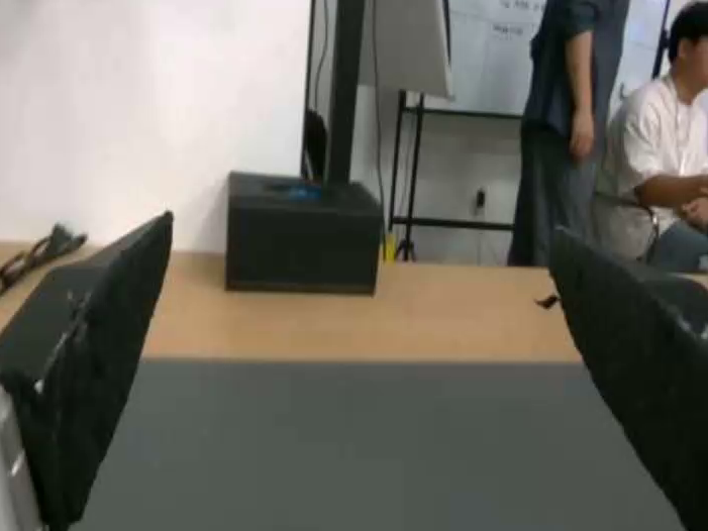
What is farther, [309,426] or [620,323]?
[309,426]

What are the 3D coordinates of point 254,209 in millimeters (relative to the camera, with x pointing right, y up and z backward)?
(-124, 52, -596)

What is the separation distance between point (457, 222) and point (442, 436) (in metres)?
2.811

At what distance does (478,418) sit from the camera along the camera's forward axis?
0.486m

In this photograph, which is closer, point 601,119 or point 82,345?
point 82,345

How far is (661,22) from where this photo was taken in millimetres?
3039

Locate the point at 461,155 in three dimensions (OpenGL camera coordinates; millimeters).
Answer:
(670, 523, -3153)

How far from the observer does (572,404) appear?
53.0 centimetres

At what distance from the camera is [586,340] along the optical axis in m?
0.118

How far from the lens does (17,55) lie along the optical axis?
0.597m

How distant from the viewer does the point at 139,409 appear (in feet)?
1.398

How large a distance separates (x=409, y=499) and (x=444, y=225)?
287.9 cm

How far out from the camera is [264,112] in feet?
2.274

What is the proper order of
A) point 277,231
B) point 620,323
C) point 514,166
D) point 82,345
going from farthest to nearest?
point 514,166, point 277,231, point 620,323, point 82,345

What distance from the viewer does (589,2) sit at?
173.1 centimetres

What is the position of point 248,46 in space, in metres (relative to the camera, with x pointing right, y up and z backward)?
(-0.146, 0.228, -0.666)

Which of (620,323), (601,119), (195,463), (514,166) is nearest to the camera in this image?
(620,323)

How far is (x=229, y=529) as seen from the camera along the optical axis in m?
0.337

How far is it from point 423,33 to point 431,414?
1402mm

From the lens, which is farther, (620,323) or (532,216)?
(532,216)

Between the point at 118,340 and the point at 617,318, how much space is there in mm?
104

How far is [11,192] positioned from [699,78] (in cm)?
246.6

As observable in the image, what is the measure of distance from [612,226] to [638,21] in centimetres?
138.6
